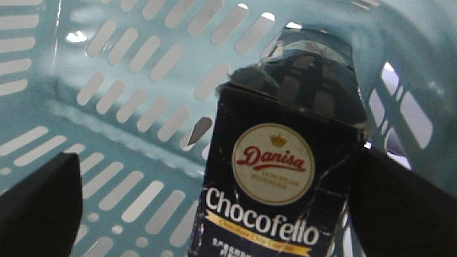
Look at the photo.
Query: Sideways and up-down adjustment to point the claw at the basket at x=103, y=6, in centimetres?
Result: 8.3 left, then 0.3 up
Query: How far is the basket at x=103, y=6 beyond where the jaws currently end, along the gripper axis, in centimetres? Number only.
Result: 21.4
